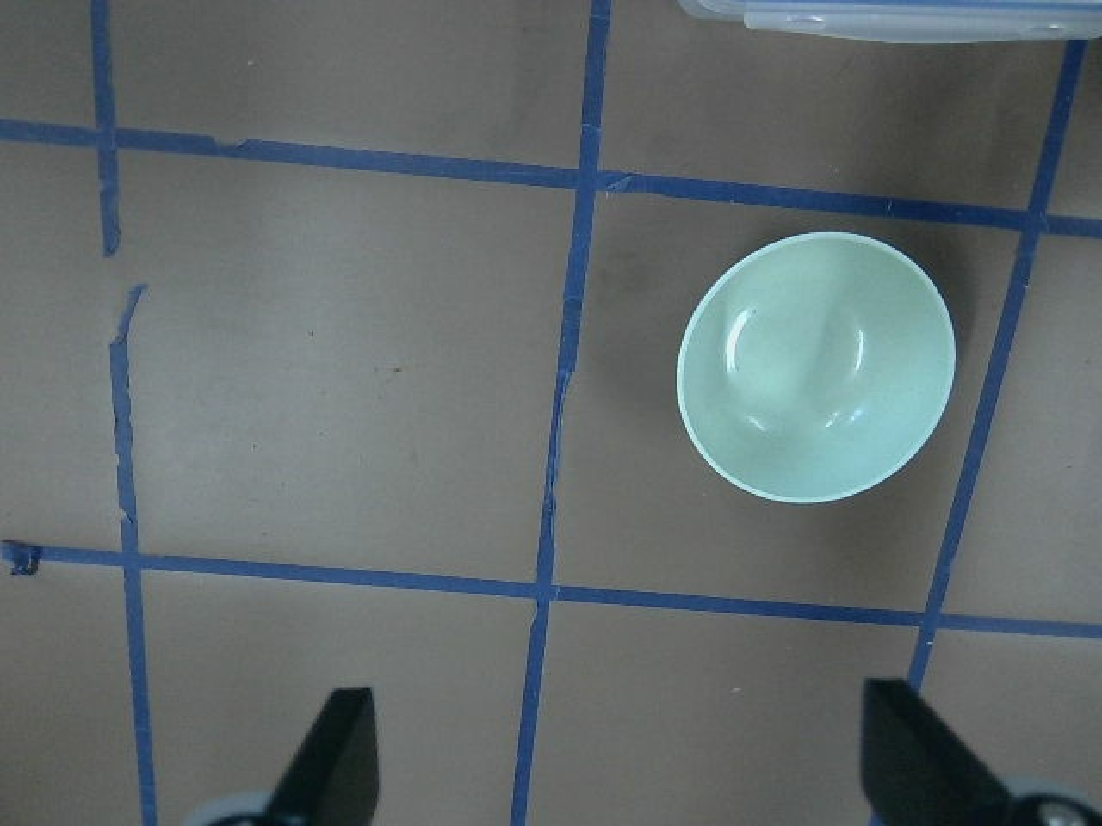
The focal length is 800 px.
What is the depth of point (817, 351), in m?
0.439
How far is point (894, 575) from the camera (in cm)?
48.4
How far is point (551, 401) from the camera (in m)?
0.451
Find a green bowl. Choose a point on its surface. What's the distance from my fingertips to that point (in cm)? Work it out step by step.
Where the fingertips would meet: pixel (613, 701), depth ≈ 16.0 cm
Green bowl: pixel (817, 360), depth ≈ 44.0 cm
Ahead = object depth - fingertip depth = 44.0 - 16.0 = 28.0 cm
Right of the fingertips ≈ 13.2 cm
Down from the fingertips ≈ -8.7 cm
Straight-line distance = sqrt(ahead^2 + right^2 + down^2) = sqrt(28.0^2 + 13.2^2 + (-8.7)^2) = 32.2 cm
